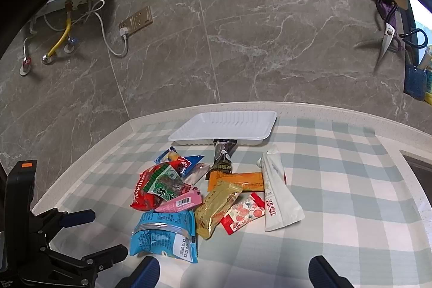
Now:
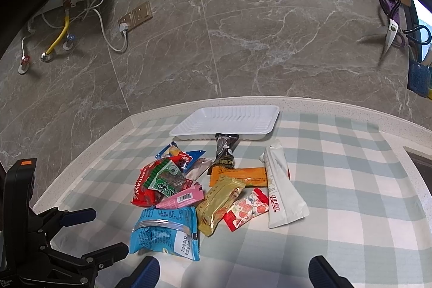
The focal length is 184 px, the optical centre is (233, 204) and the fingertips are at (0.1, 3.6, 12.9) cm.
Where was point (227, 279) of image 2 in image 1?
[225, 281]
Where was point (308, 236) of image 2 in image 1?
[303, 239]
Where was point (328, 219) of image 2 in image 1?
[323, 223]
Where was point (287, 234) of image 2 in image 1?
[283, 237]
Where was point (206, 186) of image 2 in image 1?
[204, 190]
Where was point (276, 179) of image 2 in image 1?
[273, 184]
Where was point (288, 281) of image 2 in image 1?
[284, 282]
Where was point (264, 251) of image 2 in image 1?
[261, 253]
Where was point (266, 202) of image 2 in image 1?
[263, 207]
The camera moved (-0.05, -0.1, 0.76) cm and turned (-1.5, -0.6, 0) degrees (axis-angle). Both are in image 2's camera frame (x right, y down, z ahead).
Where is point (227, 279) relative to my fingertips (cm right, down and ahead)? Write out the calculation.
Same point in image 1: (225, 281)
Lens distortion: small
Without the rotation = (225, 281) rotated by (1.5, 0.6, 0) degrees = (227, 275)
Shift in y = 275 − 279 = -4 px, too small to triangulate
Depth ≈ 19.5 cm
Right of the camera ≈ -0.7 cm
Down from the camera ≈ 8.5 cm
From the fingertips = (right, down, depth) − fingertips = (-0.7, 8.5, 19.5) − (0.1, 3.6, 12.9) = (-0.8, 4.9, 6.6) cm
Between the fingers? no
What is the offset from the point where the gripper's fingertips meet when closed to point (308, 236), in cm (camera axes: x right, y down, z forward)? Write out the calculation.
Same point in image 1: (303, 239)
Lens distortion: small
Without the rotation = (303, 239) rotated by (1.5, 0.6, 0) degrees = (305, 234)
Shift in x = 305 − 308 = -3 px, too small to triangulate
Depth ≈ 21.7 cm
Right of the camera ≈ 9.5 cm
Down from the camera ≈ 4.1 cm
From the fingertips = (right, down, depth) − fingertips = (9.5, 4.1, 21.7) − (0.1, 3.6, 12.9) = (9.4, 0.5, 8.8) cm
Between the fingers? no
